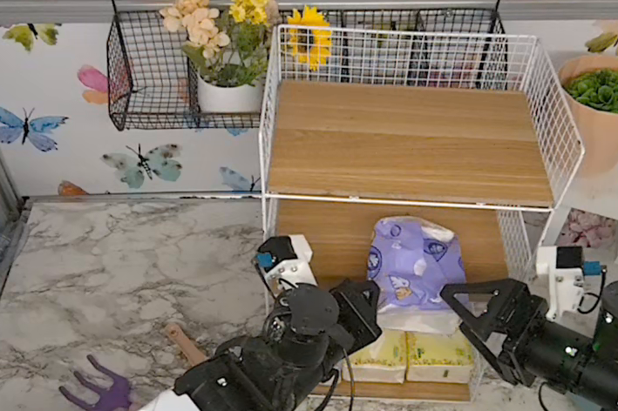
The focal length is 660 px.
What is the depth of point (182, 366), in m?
1.009
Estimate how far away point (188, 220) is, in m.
1.209
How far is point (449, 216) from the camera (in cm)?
86.8
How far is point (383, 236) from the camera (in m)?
0.787
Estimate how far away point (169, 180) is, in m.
1.248
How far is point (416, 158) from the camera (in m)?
0.703
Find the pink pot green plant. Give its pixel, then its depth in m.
(614, 106), 0.851 m
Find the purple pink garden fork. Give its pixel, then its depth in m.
(108, 400), 0.971 m
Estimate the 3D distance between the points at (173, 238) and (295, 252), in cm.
53.4
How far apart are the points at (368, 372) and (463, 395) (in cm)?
15.0
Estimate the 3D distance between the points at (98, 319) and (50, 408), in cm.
16.2
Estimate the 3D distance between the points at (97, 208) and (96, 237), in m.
0.074
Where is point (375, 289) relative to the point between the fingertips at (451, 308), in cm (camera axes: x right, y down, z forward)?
-8.1, -2.0, 2.6
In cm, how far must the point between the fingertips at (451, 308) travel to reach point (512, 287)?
10.0
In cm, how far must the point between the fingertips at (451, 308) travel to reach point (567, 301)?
11.8
